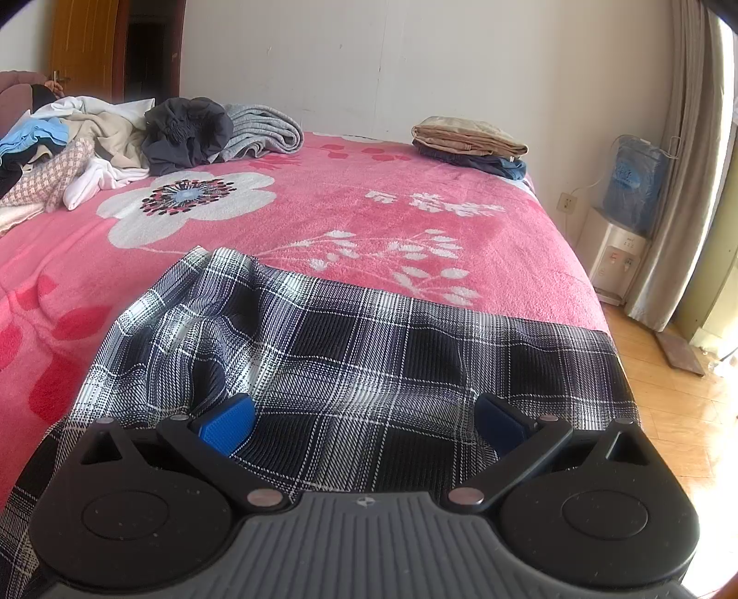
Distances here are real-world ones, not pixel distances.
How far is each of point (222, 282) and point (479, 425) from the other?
0.153m

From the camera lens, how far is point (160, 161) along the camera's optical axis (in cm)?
41.7

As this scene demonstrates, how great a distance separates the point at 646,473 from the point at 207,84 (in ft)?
6.819

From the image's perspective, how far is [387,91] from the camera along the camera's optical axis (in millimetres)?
1244

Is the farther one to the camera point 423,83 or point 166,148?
point 423,83

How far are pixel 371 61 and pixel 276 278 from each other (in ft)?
4.760

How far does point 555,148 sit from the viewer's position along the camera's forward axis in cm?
114.6

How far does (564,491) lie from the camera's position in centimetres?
5.1

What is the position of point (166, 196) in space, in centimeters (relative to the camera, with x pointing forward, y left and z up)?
(35.2, 24.6, 14.5)

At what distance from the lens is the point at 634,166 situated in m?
0.946

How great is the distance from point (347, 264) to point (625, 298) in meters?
1.435

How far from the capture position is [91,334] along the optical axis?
168 millimetres

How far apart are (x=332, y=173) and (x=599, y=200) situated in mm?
1289

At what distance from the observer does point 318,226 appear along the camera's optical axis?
296mm

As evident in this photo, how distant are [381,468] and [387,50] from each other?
155.1 centimetres

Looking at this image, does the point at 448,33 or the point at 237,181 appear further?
the point at 448,33

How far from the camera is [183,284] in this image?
17.6 centimetres

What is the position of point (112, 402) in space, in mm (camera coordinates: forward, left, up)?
(106, 101, -34)

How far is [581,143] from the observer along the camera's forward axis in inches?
42.82

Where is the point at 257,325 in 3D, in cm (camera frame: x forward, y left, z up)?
(17.2, 5.7, -0.6)

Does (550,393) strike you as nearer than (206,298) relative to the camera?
Yes

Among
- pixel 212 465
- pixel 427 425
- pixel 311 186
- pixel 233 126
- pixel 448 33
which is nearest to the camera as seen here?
pixel 212 465

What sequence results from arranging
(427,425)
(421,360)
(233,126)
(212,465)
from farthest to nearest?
(233,126) > (421,360) > (427,425) > (212,465)
